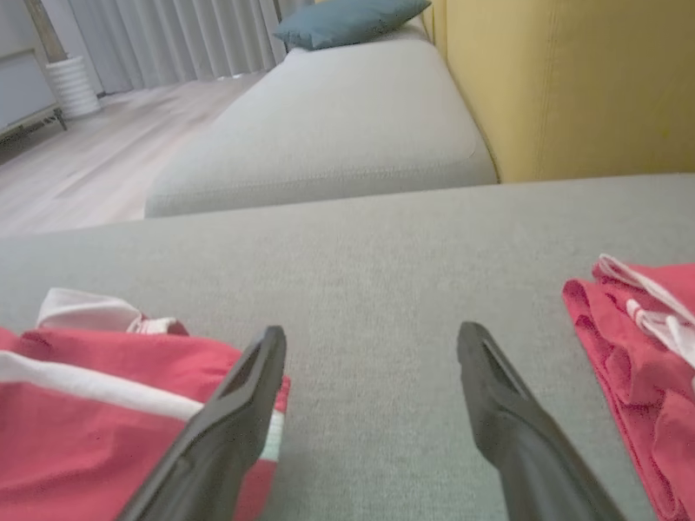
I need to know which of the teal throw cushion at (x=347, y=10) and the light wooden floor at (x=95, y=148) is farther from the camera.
light wooden floor
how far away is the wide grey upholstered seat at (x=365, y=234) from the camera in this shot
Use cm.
37.8
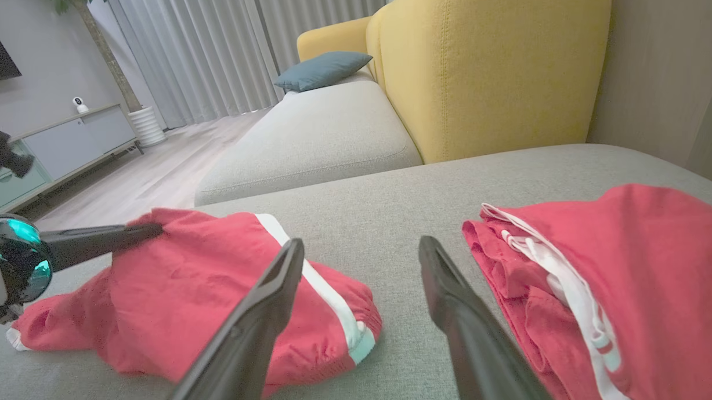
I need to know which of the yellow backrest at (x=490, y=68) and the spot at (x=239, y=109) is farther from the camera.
spot at (x=239, y=109)
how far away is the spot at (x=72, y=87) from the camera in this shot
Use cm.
257.2
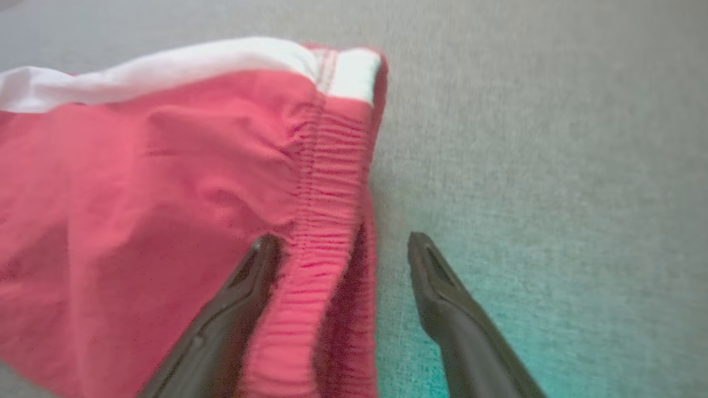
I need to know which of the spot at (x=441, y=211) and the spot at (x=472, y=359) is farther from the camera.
spot at (x=441, y=211)
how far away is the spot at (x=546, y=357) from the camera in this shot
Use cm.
9.9
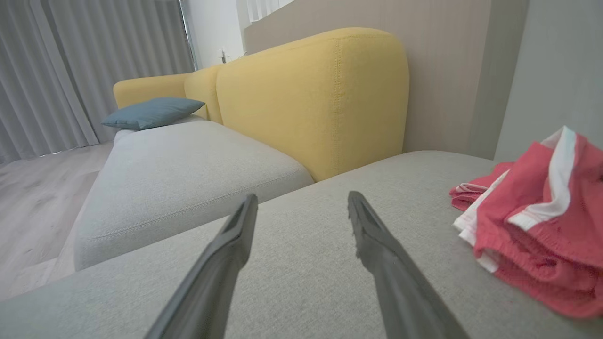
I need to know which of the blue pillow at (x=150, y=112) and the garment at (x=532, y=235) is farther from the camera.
blue pillow
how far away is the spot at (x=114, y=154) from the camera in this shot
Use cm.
91.9
